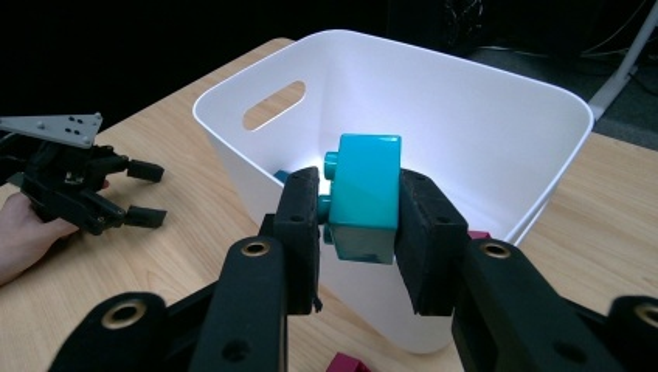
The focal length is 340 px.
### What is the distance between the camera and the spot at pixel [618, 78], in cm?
about 137.3 centimeters

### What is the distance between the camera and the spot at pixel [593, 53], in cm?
about 154.0 centimeters

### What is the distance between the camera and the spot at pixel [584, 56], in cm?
about 155.9 centimeters

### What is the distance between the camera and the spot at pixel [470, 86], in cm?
about 27.4 centimeters

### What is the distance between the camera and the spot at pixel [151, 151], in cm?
about 49.8 centimeters

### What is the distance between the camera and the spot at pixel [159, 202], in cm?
about 42.1 centimeters

